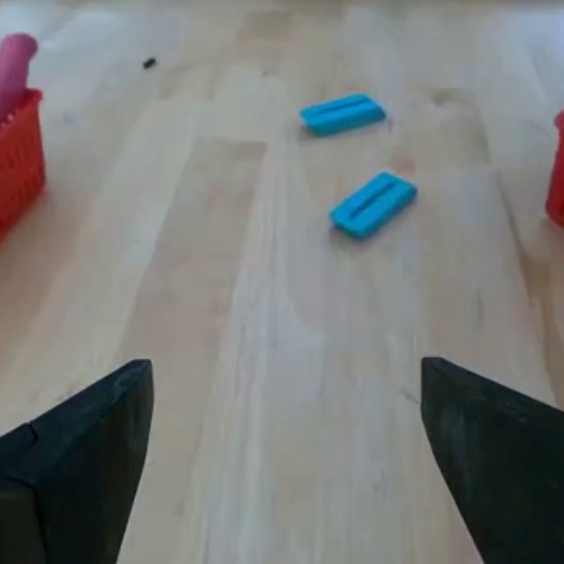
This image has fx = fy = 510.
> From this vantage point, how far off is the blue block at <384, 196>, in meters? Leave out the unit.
0.274
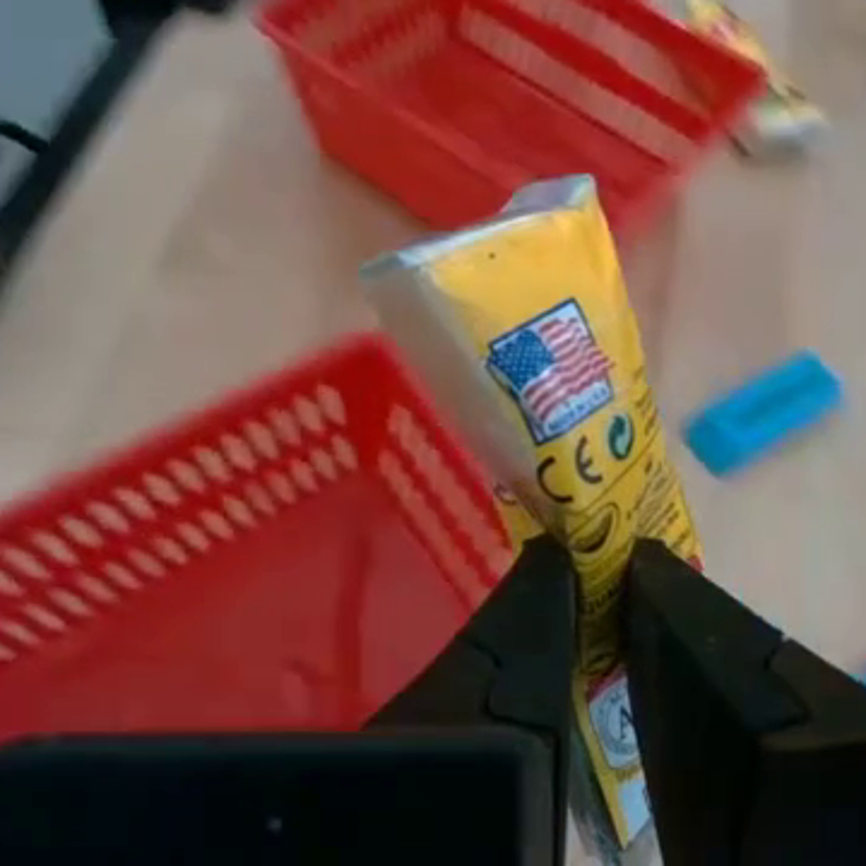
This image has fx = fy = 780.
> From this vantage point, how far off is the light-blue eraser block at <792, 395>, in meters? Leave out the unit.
0.274
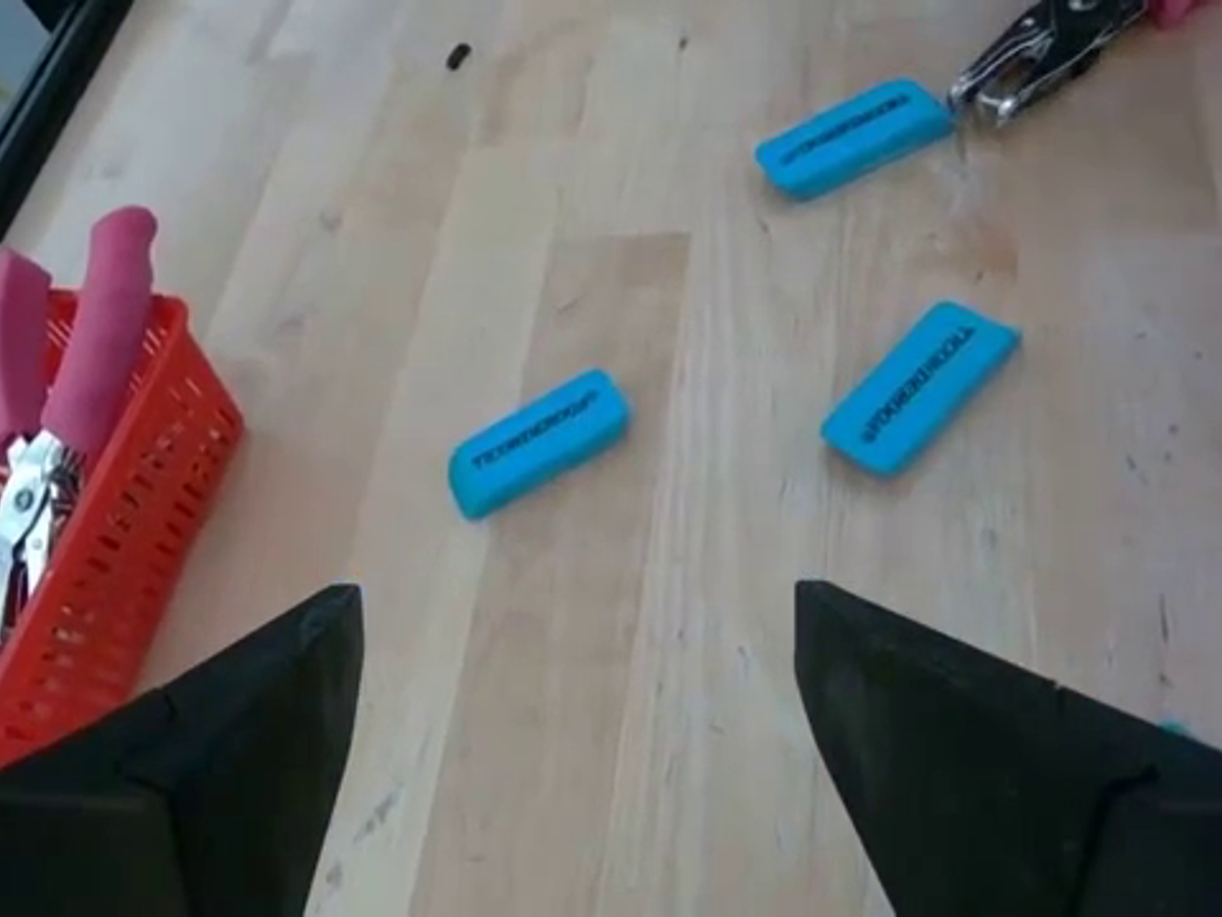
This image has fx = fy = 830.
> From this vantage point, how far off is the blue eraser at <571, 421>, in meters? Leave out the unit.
0.241
